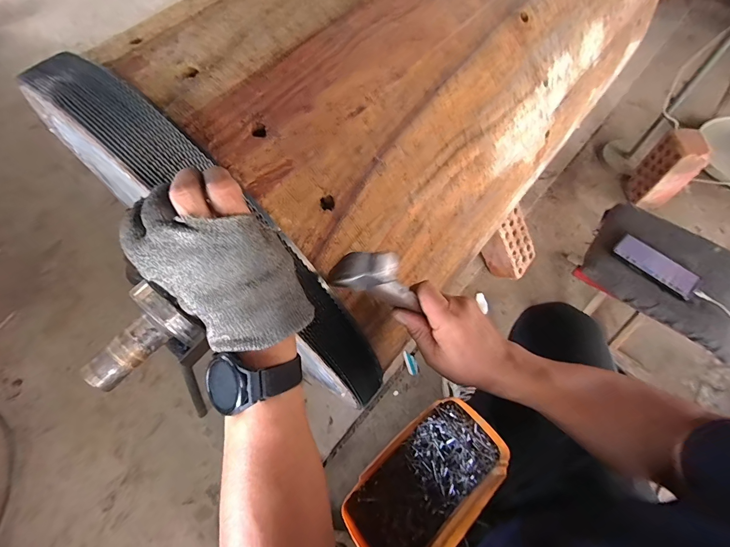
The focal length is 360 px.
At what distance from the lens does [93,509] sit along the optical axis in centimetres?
82.7

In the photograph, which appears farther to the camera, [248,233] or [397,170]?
[397,170]

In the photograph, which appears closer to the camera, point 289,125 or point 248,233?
point 248,233

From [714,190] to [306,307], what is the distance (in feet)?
4.836

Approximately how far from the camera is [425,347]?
0.362 meters

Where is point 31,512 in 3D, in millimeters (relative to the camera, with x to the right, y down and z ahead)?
(-768, 550, 823)

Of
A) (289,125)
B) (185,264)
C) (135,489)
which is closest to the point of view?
(185,264)

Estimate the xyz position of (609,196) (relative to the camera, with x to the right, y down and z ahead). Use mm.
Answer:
(789, -249, 1156)

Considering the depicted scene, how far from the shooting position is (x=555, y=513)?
463 mm

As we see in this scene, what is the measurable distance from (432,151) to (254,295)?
0.284 meters

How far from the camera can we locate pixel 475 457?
488 millimetres

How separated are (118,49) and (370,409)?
2.702 ft

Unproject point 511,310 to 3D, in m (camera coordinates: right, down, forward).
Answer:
(0.405, 0.103, 0.994)

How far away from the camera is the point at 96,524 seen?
32.13 inches

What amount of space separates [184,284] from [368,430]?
730mm

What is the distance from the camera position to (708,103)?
126.7 cm

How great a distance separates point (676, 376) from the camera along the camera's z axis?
35.23 inches

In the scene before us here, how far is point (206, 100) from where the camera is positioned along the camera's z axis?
33.8cm

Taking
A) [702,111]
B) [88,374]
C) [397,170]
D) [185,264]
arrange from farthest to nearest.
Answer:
[702,111]
[88,374]
[397,170]
[185,264]

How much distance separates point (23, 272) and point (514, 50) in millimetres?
1470

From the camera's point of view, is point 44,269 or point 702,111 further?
point 702,111

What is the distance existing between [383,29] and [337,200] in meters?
0.219

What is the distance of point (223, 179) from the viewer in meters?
0.246
